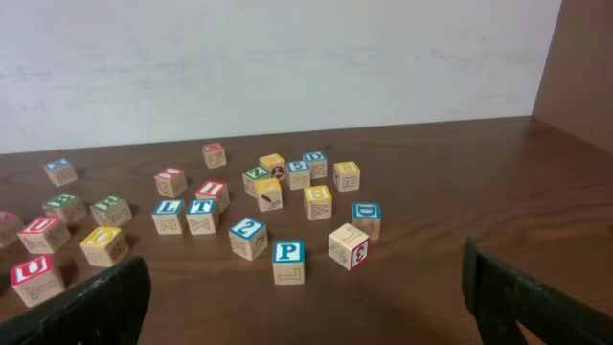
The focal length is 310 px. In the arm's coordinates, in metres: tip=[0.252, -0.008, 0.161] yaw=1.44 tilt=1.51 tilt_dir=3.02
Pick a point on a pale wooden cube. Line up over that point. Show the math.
Pale wooden cube: pixel (247, 234)
Going straight down, the gripper lands: below the image
Error right in the image ≈ -0.067 m
Error up in the image ≈ 0.187 m
Image right, in the arm's axes = (cos(yaw), sin(yaw)) = (cos(1.44), sin(1.44)) = (0.130, 0.991)
Image up, in the arm's axes = (-sin(yaw), cos(yaw)) = (-0.991, 0.130)
Move = error right * image right + error up * image up = -0.067 * (0.130, 0.991) + 0.187 * (-0.991, 0.130) = (-0.194, -0.042) m
New position = tip + move = (0.252, -0.008) + (-0.194, -0.042) = (0.058, -0.050) m
Distance to move = sqrt((-0.194)^2 + (-0.042)^2) = 0.198 m
Lined up before moving (within 0.02 m)? 0.198 >= 0.02, so no
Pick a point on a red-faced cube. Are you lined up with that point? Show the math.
Red-faced cube: pixel (45, 235)
Going straight down, the gripper lands: below the image
Error right in the image ≈ -0.292 m
Error up in the image ≈ 0.196 m
Image right, in the arm's axes = (cos(yaw), sin(yaw)) = (cos(1.44), sin(1.44)) = (0.130, 0.991)
Image up, in the arm's axes = (-sin(yaw), cos(yaw)) = (-0.991, 0.130)
Move = error right * image right + error up * image up = -0.292 * (0.130, 0.991) + 0.196 * (-0.991, 0.130) = (-0.232, -0.264) m
New position = tip + move = (0.252, -0.008) + (-0.232, -0.264) = (0.020, -0.272) m
Distance to move = sqrt((-0.232)^2 + (-0.264)^2) = 0.351 m
Lined up (within 0.02 m)? 0.351 >= 0.02, so no
